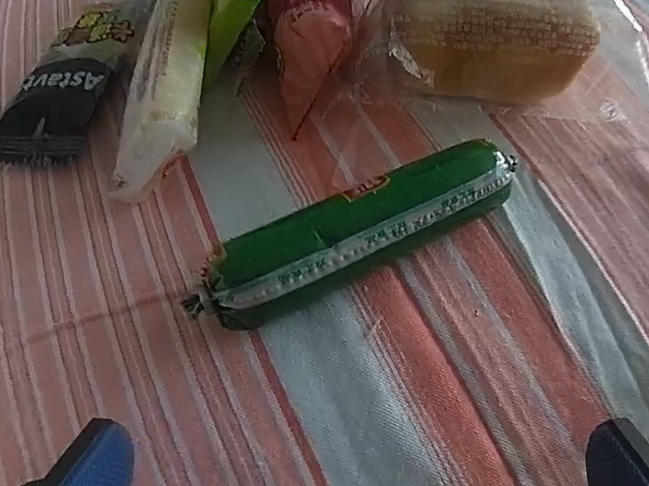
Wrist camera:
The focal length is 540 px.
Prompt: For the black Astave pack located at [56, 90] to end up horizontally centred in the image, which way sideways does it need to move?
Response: right

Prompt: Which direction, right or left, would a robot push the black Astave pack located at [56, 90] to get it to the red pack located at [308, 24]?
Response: right

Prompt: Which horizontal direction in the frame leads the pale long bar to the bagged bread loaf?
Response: right

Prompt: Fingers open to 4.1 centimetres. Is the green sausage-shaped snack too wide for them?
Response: no

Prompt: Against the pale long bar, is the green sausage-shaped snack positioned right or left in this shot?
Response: right

